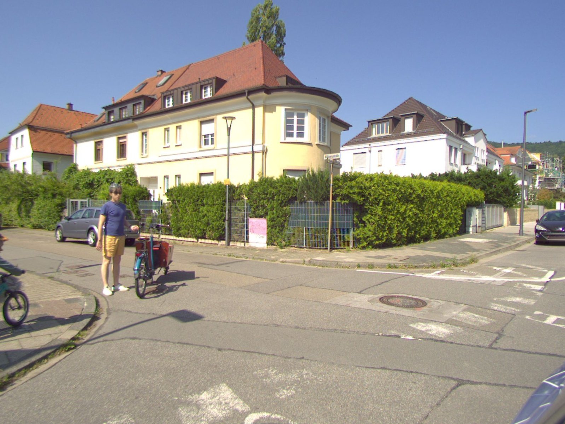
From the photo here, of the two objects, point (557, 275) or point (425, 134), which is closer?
point (557, 275)

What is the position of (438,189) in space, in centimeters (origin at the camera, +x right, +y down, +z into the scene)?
(653, -92, 1485)

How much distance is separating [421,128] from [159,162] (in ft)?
86.7

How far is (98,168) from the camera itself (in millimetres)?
28065

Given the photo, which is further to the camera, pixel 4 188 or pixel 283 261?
pixel 4 188

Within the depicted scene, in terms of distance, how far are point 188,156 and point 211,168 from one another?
2.13 meters

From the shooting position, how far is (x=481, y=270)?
27.9 feet

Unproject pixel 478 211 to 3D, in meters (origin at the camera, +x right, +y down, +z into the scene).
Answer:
(10.86, -0.05, 19.77)

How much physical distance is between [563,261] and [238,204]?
388 inches

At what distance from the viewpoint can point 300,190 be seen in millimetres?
11140

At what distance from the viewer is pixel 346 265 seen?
9.00 m

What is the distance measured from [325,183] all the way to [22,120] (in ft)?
146

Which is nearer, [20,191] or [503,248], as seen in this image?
[503,248]

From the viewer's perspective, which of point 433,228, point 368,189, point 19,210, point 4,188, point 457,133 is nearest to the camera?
point 368,189

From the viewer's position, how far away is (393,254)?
10174 millimetres

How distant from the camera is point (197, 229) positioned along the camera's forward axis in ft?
45.6

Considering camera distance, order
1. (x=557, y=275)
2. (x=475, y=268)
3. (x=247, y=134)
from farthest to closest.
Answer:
1. (x=247, y=134)
2. (x=475, y=268)
3. (x=557, y=275)

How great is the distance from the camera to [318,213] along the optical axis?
11.0 metres

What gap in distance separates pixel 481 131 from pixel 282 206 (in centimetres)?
3898

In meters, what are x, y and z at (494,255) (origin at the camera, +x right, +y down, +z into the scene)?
(6.67, 1.33, 11.23)

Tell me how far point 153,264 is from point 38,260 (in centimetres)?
507

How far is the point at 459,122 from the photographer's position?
39529mm

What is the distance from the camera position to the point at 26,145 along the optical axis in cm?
3671
